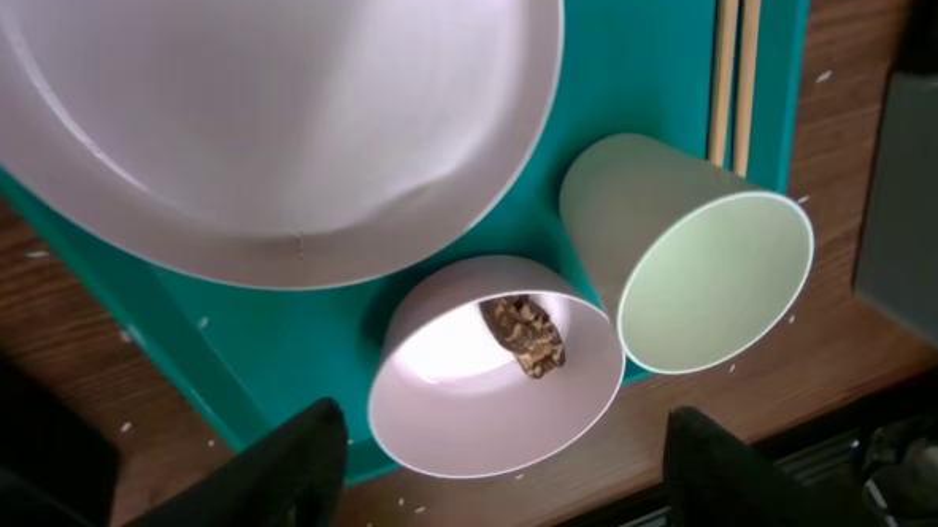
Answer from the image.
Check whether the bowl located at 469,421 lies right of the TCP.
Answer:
no
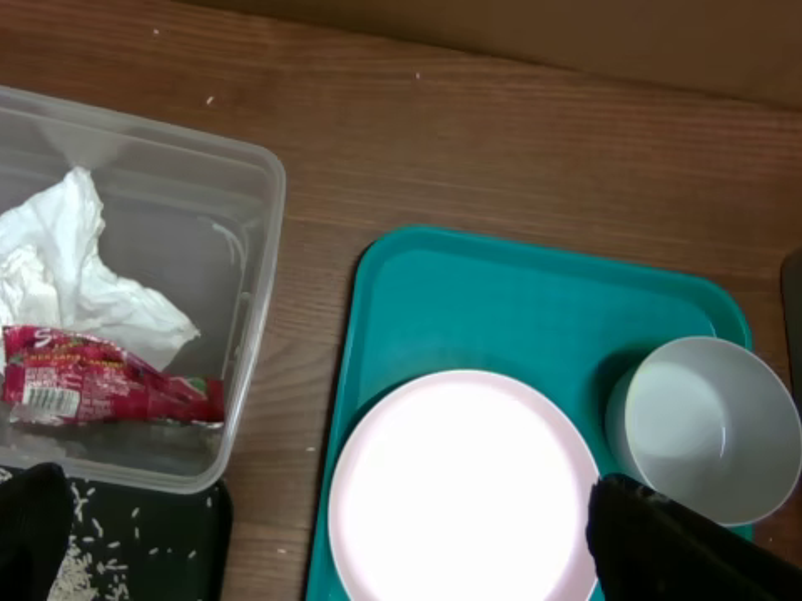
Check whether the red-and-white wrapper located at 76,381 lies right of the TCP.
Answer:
no
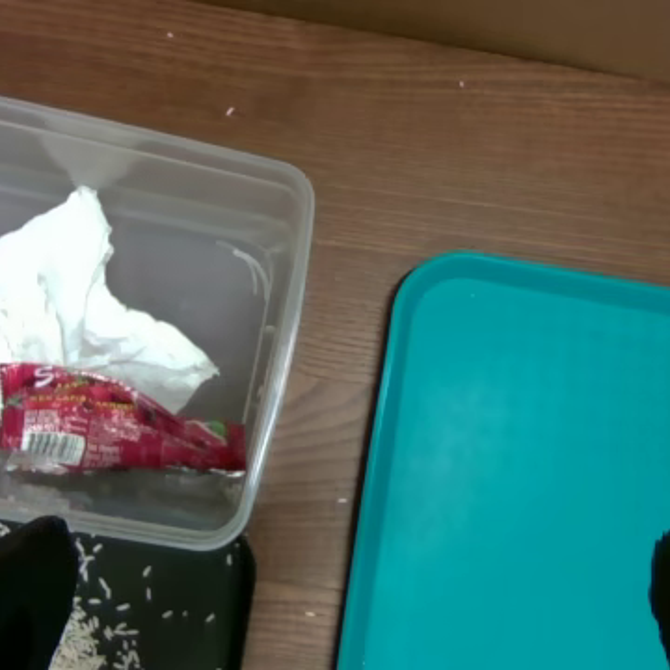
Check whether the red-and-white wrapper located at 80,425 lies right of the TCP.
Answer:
no
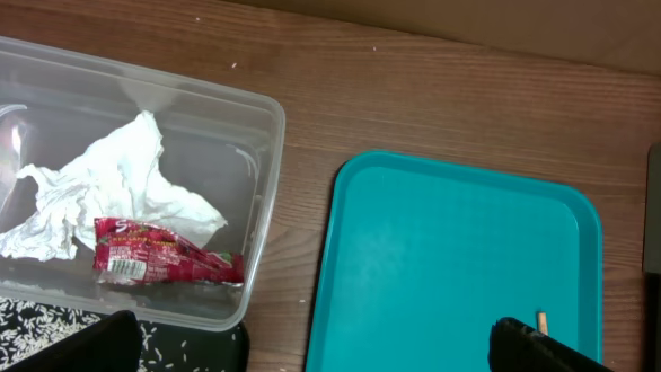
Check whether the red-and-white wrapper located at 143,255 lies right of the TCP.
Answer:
no
